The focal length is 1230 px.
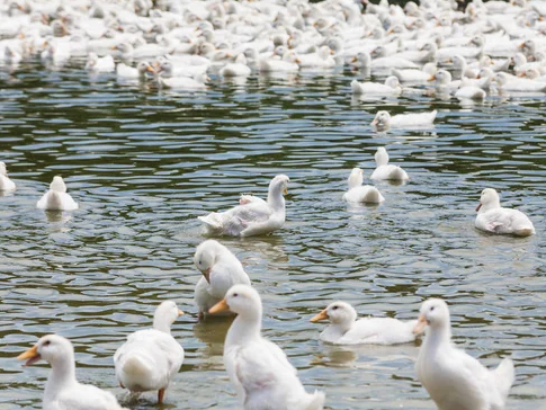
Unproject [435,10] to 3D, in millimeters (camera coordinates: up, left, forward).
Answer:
(7082, -5912, 44753)

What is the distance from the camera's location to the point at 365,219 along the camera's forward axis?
1555 centimetres

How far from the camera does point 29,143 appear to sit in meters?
21.7

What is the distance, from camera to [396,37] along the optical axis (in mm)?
37449

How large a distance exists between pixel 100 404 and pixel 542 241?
761cm

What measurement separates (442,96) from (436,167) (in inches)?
343

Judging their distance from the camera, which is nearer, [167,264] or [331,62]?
[167,264]

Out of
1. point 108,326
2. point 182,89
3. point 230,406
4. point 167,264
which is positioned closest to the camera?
point 230,406

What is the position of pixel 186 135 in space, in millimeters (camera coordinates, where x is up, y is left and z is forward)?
(1256, 1573, 22278)

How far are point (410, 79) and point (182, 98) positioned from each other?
19.7 feet

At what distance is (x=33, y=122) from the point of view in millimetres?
23950

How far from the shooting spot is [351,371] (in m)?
10.0

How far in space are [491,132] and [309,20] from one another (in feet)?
73.6

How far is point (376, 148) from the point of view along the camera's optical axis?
68.9 feet

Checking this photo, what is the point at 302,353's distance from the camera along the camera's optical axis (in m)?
10.4

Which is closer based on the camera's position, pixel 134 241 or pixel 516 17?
pixel 134 241

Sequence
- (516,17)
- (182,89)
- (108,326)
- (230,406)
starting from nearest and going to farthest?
(230,406)
(108,326)
(182,89)
(516,17)

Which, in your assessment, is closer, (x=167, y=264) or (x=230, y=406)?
(x=230, y=406)

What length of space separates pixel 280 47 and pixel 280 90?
268 inches

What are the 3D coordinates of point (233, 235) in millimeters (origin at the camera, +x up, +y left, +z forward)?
(-375, 478, 14885)

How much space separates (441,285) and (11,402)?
4.84 m

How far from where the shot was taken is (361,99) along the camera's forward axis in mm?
27038

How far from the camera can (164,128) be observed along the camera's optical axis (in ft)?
75.7
